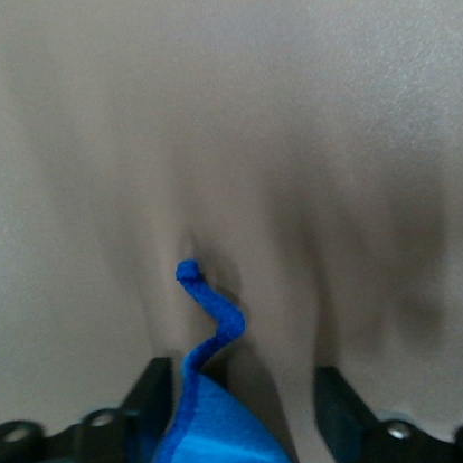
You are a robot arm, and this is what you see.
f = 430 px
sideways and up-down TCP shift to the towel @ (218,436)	0.8 cm to the left, then 0.3 cm down
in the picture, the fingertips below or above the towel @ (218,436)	above
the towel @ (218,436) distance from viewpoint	13.4 cm
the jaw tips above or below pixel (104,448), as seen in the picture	above
